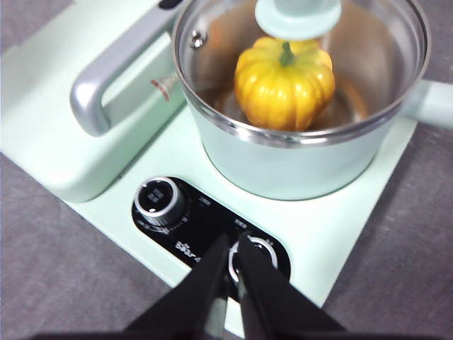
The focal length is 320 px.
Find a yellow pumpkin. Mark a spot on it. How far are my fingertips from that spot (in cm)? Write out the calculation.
Where the fingertips would meet: pixel (234, 245), depth ≈ 12.3 cm
Yellow pumpkin: pixel (284, 78), depth ≈ 23.7 cm
Forward = object depth - fingertip depth = 23.7 - 12.3 = 11.4 cm
Right of the fingertips ≈ 3.8 cm
Down from the fingertips ≈ -9.7 cm
Distance = √(forward² + right² + down²) = √(11.4² + 3.8² + (-9.7)²) = 15.4 cm
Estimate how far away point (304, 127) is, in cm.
25.4
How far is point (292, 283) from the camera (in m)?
0.22
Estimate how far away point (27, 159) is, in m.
0.25
